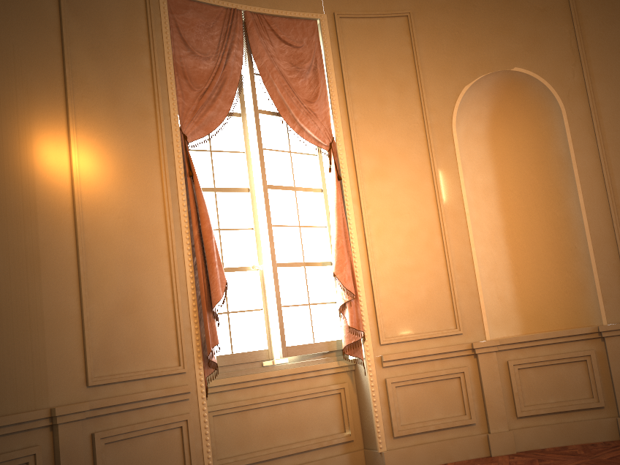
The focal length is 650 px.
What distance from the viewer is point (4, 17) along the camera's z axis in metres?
3.85

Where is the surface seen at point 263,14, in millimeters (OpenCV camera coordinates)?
(-374, -1766, 5332)

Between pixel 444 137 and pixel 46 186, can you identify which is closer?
pixel 46 186

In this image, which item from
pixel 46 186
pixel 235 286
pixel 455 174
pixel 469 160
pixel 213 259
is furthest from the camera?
pixel 469 160

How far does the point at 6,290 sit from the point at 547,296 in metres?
4.24

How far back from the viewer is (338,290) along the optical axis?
506 cm

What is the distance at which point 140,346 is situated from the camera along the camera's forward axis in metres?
4.12

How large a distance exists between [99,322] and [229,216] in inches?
55.8

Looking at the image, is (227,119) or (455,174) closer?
(227,119)

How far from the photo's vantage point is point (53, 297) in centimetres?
373

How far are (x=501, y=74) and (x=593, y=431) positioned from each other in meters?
3.05

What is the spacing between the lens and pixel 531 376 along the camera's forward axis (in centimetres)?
510

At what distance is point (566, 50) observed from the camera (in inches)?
213

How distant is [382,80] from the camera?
18.1ft

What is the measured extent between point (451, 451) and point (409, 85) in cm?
303

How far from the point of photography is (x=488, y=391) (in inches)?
199

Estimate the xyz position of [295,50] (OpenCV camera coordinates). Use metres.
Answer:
(-0.11, -1.48, 5.34)

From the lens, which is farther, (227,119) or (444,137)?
(444,137)

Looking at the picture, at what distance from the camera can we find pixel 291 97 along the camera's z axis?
525cm

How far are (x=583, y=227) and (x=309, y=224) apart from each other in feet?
7.39

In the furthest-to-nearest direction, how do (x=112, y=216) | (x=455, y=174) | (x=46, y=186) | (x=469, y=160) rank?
(x=469, y=160) > (x=455, y=174) > (x=112, y=216) > (x=46, y=186)

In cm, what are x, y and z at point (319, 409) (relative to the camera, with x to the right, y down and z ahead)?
(7, 137, 502)

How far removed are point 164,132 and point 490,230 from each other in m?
2.93
